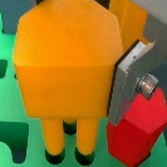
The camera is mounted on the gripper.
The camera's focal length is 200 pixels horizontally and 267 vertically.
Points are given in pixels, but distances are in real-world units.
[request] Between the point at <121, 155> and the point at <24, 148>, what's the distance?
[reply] 4.9 inches.
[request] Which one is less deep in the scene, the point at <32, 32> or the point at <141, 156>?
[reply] The point at <32, 32>.
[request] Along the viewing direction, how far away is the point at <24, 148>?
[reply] 9.7 inches.
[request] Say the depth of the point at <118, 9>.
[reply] 8.5 inches.
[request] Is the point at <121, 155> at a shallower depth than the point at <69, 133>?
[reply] Yes.
